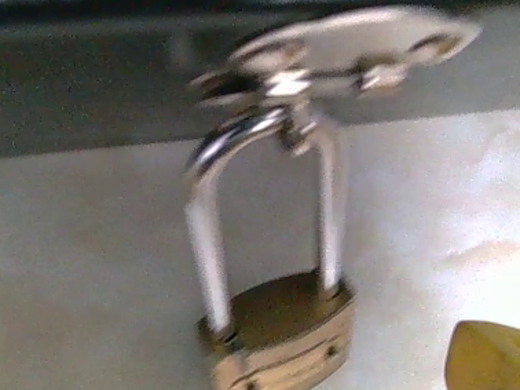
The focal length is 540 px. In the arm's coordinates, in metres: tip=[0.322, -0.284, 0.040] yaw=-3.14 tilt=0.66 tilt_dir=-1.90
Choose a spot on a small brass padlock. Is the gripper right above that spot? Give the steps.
Small brass padlock: at (274, 339)
Going straight down, the gripper lands at: (213, 343)
Error right in the picture ≈ 0.010 m
Error up in the picture ≈ 0.001 m
Picture right, in the arm's axes = (cos(yaw), sin(yaw)) = (cos(-3.14), sin(-3.14)) = (-1.000, -0.002)
Picture up, in the arm's axes = (-sin(yaw), cos(yaw)) = (0.002, -1.000)
Move = error right × picture right + error up × picture up = 0.010 × (-1.000, -0.002) + 0.001 × (0.002, -1.000) = (-0.010, -0.001) m
New position = tip + move = (0.322, -0.284) + (-0.010, -0.001) = (0.312, -0.285) m
Distance to move = √((-0.010)² + (-0.001)²) = 0.010 m
Lined up (within 0.02 m)? 0.010 < 0.02, so yes
